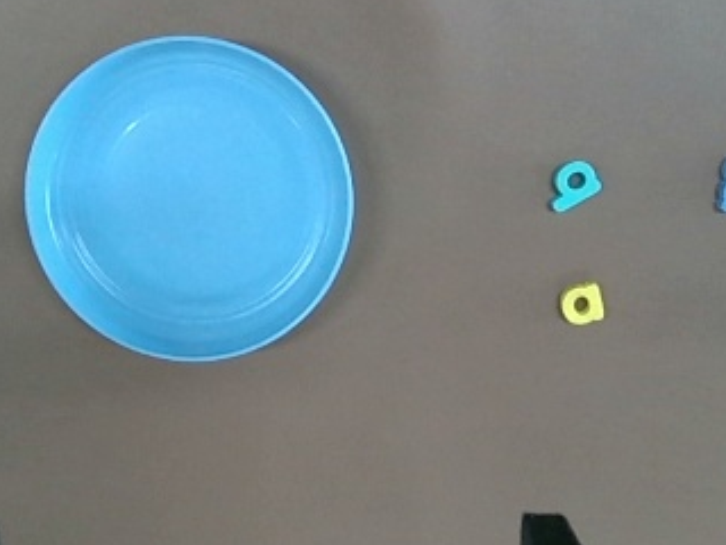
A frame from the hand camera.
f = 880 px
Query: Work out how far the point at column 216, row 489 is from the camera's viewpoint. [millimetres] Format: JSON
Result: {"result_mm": 596}
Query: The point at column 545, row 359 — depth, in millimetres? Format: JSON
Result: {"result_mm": 578}
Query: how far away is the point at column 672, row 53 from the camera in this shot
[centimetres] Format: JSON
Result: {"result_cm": 53.1}
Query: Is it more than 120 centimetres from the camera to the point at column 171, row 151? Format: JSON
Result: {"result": false}
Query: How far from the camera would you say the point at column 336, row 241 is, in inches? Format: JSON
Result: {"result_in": 21.0}
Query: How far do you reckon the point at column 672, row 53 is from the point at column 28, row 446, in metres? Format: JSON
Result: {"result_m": 0.483}
